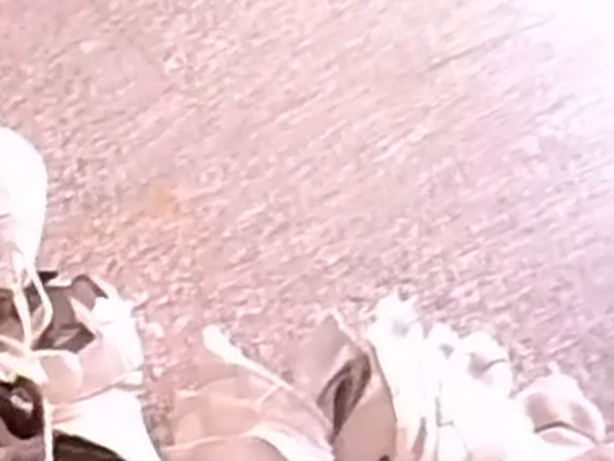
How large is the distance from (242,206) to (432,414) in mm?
438

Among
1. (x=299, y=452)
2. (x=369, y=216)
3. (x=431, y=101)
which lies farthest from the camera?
(x=431, y=101)

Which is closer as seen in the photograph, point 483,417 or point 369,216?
point 483,417

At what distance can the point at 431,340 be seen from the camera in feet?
3.43

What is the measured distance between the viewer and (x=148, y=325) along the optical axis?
3.808ft

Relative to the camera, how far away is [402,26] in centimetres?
155.2

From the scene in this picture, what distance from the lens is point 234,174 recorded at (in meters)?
1.34

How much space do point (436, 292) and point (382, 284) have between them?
0.06 m

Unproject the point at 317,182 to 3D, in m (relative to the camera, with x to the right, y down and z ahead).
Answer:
(0.011, -0.057, 1.340)

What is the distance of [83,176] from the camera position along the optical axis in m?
1.32

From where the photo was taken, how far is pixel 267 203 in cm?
130.9

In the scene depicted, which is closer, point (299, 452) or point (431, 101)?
point (299, 452)

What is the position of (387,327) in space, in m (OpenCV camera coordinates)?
(0.070, 0.087, 1.000)

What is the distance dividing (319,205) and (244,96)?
215mm

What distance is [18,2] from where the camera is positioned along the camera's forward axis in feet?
5.15

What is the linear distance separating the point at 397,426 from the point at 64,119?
0.67 m

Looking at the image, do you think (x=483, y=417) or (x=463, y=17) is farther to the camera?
(x=463, y=17)

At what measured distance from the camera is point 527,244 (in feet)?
4.20

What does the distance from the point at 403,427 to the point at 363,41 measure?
72.2cm

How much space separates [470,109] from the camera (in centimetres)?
143.0

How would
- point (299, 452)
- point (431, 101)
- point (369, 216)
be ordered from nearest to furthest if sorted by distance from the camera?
point (299, 452)
point (369, 216)
point (431, 101)

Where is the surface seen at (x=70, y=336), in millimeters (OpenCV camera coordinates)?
(-161, 72, 739)

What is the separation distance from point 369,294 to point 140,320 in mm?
249
